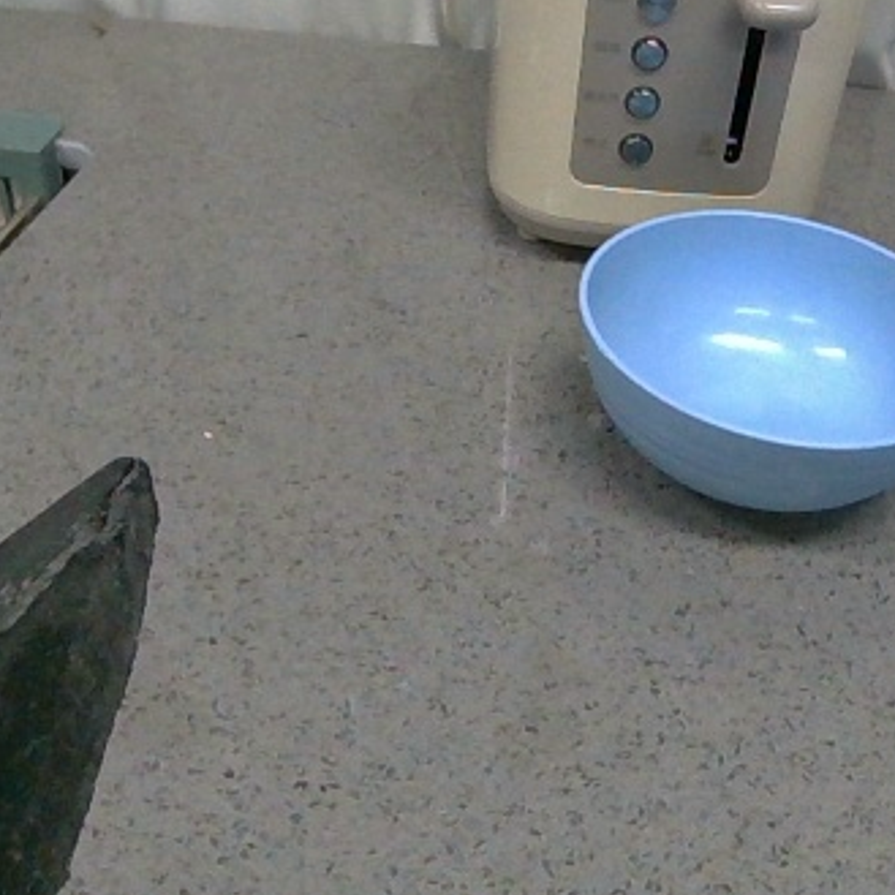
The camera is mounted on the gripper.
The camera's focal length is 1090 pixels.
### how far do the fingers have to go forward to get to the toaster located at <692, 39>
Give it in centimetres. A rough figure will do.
34 cm.

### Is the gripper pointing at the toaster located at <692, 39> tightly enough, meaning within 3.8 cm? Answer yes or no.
No.

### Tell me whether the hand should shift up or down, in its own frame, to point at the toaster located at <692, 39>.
Down.

